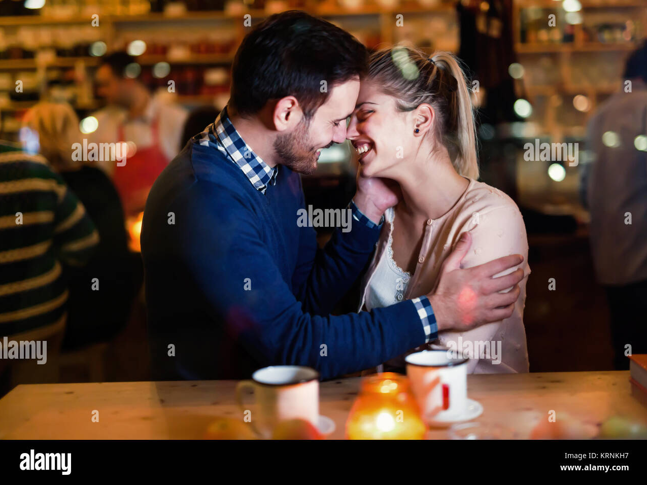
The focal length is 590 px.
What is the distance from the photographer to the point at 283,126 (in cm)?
120

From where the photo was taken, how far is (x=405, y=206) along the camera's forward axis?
1.45 metres

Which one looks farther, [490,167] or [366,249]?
[490,167]

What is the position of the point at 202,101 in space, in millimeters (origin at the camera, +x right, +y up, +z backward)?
(-862, 1005, -4235)

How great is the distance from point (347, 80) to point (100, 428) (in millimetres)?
775

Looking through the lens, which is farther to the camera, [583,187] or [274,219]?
[583,187]

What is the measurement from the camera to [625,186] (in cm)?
214

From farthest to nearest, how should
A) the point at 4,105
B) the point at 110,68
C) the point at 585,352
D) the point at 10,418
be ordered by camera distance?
the point at 4,105, the point at 110,68, the point at 585,352, the point at 10,418

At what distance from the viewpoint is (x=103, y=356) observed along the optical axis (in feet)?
7.58

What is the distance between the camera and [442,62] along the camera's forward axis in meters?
1.38

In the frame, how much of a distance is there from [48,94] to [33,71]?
0.20 m

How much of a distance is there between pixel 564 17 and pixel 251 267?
3.49m

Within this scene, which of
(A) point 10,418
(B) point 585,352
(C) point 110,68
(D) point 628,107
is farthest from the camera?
(C) point 110,68

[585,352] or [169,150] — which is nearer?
[585,352]

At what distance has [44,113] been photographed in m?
2.45

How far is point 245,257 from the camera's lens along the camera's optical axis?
3.41 feet

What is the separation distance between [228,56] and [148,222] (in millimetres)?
3211

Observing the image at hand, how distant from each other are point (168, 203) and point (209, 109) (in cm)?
148

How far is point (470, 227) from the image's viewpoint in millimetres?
1233

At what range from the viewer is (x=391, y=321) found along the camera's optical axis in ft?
3.43

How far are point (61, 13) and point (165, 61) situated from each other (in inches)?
30.5

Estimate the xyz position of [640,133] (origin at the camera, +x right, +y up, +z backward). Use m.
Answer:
(1.10, 0.38, -2.05)

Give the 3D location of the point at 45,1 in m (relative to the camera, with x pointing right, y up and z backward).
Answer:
(-1.93, 1.67, -4.12)
